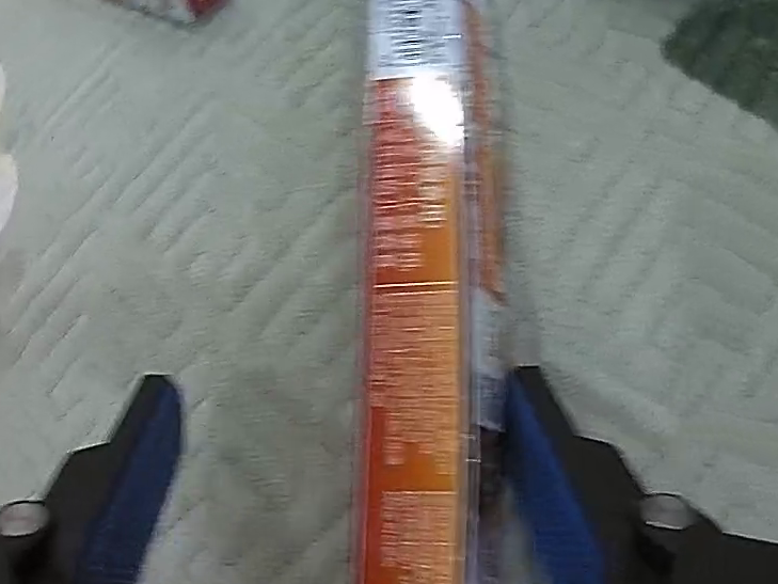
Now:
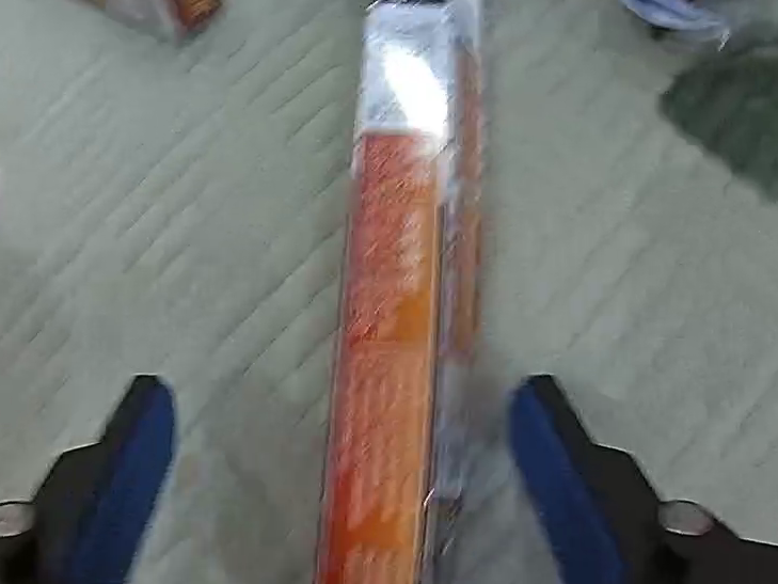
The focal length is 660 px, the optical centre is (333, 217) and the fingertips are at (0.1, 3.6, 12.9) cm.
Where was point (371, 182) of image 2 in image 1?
[378, 129]
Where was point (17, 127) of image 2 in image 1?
[37, 120]
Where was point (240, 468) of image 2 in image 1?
[262, 437]
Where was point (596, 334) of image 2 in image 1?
[617, 276]
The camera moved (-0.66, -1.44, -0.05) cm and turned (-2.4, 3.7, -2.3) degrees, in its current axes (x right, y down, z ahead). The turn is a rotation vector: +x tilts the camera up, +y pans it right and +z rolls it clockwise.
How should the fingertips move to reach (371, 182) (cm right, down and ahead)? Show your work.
In image 1: (378, 129)
Lens distortion: small
With the camera's turn undone = (378, 129) rotated by (2.4, -3.7, 2.3) degrees = (340, 102)
Disparity in y = 102 - 182 = -80 px
Pixels from centre = 102 - 217 = -115 px
Depth = (focal length × move down - pixels from centre × move ahead) / disparity = (660 × (-1.44) - (-115) × (-0.05)) / (-80) = (-950.4 - 5.75) / (-80) = -956.15 / (-80) = 12.0 cm
Right of the camera = (x - centre x) × depth / focal length = (371 - 333) × 12.0 / 660 = 0.7 cm
Down from the camera = (y - centre y) × depth / focal length = (182 - 217) × 12.0 / 660 = -0.6 cm
From the fingertips = (right, down, depth) - fingertips = (0.7, -0.6, 12.0) - (0.1, 3.6, 12.9) = (0.6, -4.2, -0.9) cm
Is that point where the fingertips would close? no
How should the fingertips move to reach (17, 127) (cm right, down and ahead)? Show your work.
In image 1: (37, 120)
Lens distortion: significant, but it mostly cancels in the depth
With the camera's turn undone = (37, 120) rotated by (2.4, -3.7, 2.3) degrees = (-13, 75)
Disparity in y = 75 - 127 = -52 px
Pixels from centre = 75 - 217 = -142 px
Depth = (focal length × move down - pixels from centre × move ahead) / disparity = (660 × (-1.44) - (-142) × (-0.05)) / (-52) = (-950.4 - 7.1) / (-52) = -957.5 / (-52) = 18.4 cm
Right of the camera ≈ -9.7 cm
Down from the camera ≈ -2.8 cm
From the fingertips = (right, down, depth) - fingertips = (-9.7, -2.8, 18.4) - (0.1, 3.6, 12.9) = (-9.8, -6.4, 5.5) cm
Is that point where the fingertips would close? no
